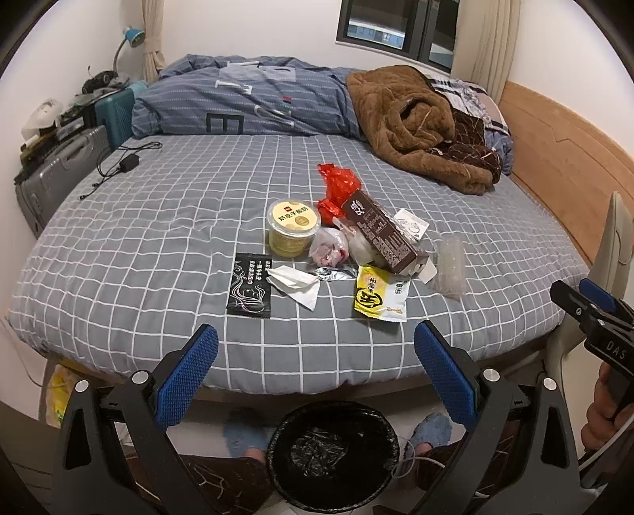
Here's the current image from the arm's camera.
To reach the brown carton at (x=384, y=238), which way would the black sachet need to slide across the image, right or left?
right
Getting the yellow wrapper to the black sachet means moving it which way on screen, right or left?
left
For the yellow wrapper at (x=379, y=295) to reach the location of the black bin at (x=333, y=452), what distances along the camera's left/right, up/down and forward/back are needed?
left 3.9 cm, down 51.9 cm and forward 21.1 cm
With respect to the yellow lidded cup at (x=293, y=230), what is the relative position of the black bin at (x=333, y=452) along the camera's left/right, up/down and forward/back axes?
right 8.7 cm, down 61.6 cm and forward 19.7 cm
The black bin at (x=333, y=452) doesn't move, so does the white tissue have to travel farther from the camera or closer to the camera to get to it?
farther
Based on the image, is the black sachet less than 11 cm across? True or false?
true
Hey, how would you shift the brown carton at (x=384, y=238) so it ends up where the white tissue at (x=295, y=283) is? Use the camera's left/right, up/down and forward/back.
left 13.4 cm, down 6.7 cm and back 2.1 cm
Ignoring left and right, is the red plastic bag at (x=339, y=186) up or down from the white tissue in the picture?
up
